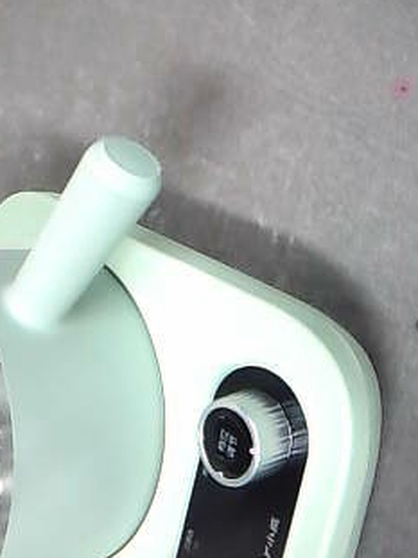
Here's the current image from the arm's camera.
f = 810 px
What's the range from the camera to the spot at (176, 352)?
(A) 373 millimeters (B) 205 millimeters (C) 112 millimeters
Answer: (A) 373 millimeters
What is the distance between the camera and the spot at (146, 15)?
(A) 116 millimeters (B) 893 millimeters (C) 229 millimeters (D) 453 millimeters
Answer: (D) 453 millimeters
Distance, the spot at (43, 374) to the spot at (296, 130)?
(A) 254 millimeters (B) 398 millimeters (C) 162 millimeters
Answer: (C) 162 millimeters
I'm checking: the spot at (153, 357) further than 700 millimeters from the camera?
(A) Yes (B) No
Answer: (B) No
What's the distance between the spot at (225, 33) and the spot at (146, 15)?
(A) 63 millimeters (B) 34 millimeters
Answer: (A) 63 millimeters
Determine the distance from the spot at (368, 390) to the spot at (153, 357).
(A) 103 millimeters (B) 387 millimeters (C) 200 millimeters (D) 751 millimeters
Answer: (A) 103 millimeters
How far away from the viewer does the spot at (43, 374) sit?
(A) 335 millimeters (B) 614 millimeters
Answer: (A) 335 millimeters
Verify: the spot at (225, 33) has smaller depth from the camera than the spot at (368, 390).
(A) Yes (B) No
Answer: (B) No
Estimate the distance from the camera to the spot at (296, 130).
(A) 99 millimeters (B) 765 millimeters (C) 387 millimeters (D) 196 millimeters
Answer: (C) 387 millimeters
